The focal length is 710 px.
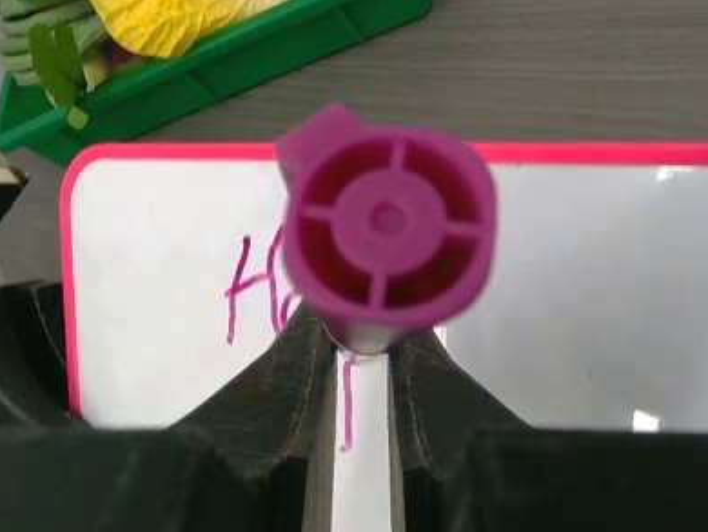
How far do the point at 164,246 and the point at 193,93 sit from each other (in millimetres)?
291

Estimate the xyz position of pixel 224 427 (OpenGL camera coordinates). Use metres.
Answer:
(-0.015, -0.018, -0.082)

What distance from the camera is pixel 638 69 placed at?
376 millimetres

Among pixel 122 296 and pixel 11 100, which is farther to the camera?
pixel 11 100

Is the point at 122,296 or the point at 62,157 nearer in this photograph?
the point at 122,296

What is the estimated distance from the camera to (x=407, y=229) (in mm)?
54

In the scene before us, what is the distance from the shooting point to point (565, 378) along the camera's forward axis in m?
0.183

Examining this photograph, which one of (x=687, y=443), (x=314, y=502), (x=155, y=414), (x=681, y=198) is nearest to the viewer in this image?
(x=687, y=443)

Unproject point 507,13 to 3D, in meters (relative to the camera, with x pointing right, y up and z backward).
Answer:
(0.096, 0.158, -0.435)

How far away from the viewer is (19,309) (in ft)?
0.992

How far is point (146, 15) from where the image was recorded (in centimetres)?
45.0

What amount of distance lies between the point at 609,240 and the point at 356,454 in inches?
4.06

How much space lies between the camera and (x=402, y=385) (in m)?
0.097

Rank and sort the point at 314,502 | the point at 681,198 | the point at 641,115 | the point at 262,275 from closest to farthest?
1. the point at 314,502
2. the point at 681,198
3. the point at 262,275
4. the point at 641,115

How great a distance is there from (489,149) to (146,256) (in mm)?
138

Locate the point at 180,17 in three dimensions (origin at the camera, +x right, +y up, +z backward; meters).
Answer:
(-0.111, 0.160, -0.452)

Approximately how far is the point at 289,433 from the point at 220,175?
0.559ft

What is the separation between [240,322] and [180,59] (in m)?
0.289

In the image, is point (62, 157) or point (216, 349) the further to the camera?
point (62, 157)

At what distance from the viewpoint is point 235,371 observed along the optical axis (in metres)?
0.246

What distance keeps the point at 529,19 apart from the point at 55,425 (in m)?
0.341

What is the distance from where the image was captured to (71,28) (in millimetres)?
516

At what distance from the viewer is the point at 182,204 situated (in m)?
0.249
